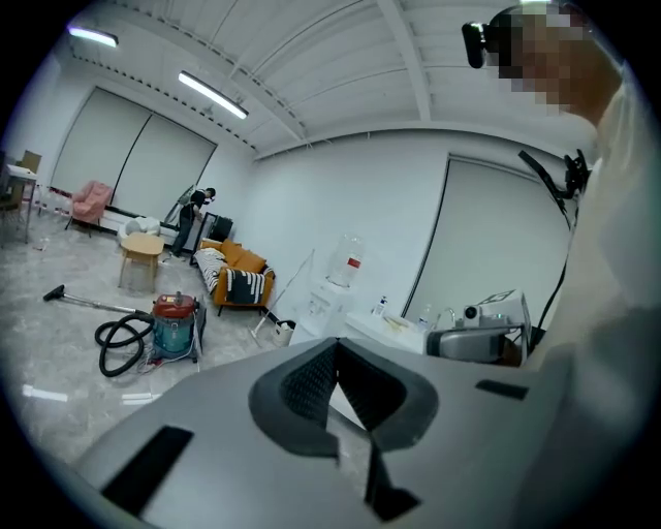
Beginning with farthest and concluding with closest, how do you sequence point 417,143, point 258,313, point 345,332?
point 258,313, point 417,143, point 345,332

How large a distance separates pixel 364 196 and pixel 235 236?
2878 mm

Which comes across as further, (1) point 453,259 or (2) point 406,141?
(2) point 406,141

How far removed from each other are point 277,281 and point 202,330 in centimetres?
116.2

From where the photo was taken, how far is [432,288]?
1.25 m

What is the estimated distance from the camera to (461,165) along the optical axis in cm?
121.1

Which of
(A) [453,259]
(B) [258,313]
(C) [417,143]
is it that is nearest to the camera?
(A) [453,259]

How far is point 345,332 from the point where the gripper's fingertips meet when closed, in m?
0.89

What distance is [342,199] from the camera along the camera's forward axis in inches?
67.44

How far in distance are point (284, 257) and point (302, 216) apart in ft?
1.97

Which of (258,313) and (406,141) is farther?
(258,313)

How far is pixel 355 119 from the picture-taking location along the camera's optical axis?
1625 mm

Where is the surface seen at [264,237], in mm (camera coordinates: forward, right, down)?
(2401, -1100, -433)

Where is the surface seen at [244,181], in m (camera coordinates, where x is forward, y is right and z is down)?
(3.310, -2.190, -2.045)

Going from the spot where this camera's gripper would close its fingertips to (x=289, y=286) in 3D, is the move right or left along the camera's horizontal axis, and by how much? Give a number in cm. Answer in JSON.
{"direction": "left", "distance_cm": 54.2}

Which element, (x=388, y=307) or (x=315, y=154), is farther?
(x=315, y=154)

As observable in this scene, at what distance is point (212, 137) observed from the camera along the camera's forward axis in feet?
8.02

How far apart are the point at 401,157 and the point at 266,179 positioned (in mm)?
2599

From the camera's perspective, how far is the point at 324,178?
1939 mm

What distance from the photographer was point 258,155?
10.608 ft

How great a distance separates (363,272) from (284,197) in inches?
70.52

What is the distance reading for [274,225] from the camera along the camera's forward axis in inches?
91.38

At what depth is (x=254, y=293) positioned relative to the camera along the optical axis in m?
1.76

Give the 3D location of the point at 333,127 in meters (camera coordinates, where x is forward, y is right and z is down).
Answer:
(1.923, 0.005, -2.062)

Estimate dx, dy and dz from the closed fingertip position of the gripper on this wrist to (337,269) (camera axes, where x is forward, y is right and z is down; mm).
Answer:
(1210, 30, -7)

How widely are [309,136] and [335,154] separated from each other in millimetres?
759

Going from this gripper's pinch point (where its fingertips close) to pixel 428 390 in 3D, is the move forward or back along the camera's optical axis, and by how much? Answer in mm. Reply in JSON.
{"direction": "back", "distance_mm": 62}
